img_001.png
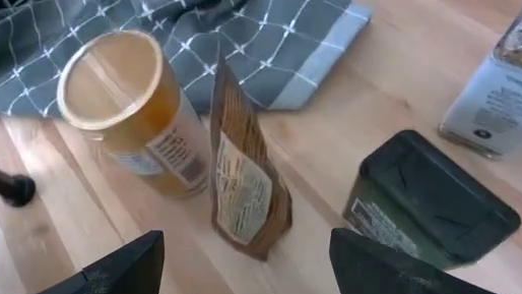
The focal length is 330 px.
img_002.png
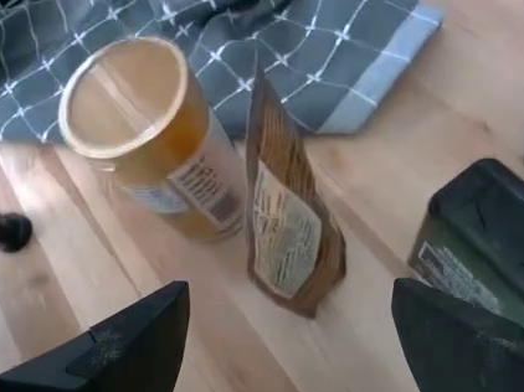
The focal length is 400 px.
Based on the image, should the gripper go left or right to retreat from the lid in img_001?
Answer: right
